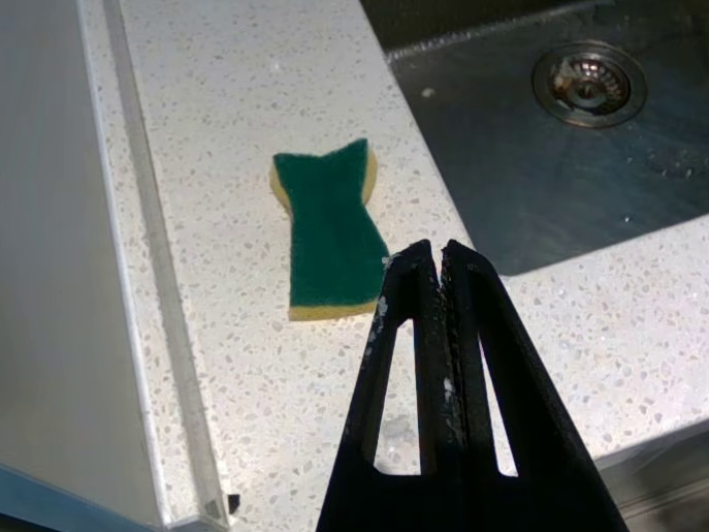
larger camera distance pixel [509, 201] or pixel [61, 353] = pixel [509, 201]
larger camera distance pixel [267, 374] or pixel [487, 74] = pixel [487, 74]
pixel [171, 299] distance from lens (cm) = 33.6
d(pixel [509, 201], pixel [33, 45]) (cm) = 44.3
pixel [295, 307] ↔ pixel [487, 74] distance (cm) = 47.1
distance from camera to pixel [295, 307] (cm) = 33.6
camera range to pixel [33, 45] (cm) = 29.8
